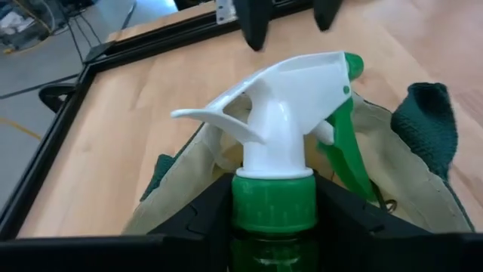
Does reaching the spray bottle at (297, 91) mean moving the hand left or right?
right
